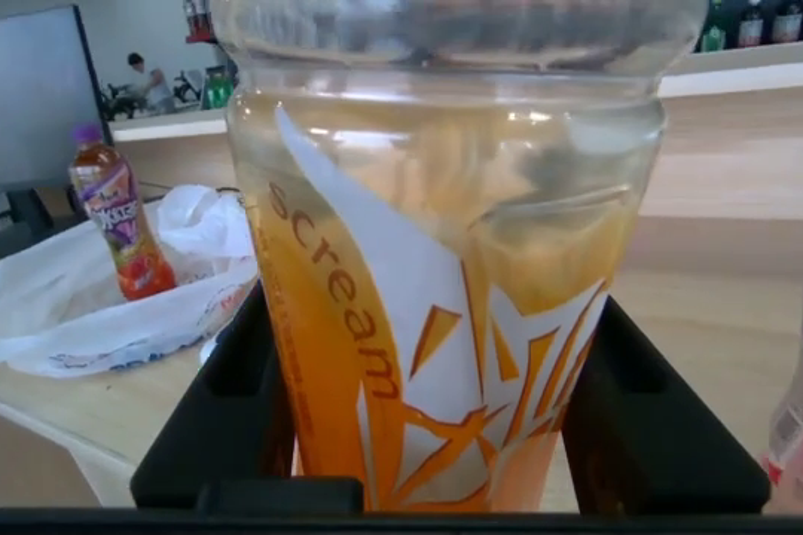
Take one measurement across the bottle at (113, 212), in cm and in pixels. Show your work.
Real size ≈ 5.3 cm
Edge pixels: (96, 221), (140, 201)
Apparent size = √((140 - 96)² + (221 - 201)²) = 48 px
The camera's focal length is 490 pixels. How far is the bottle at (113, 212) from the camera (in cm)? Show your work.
Distance from the camera = focal length × real size / apparent size = 490 × 5.3 / 48 = 54.1 cm
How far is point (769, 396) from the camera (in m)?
0.330
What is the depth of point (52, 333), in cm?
46.0
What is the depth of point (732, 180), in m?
0.520
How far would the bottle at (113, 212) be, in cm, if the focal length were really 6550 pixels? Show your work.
Distance from the camera = focal length × real size / apparent size = 6550 × 5.3 / 48 = 723.2 cm
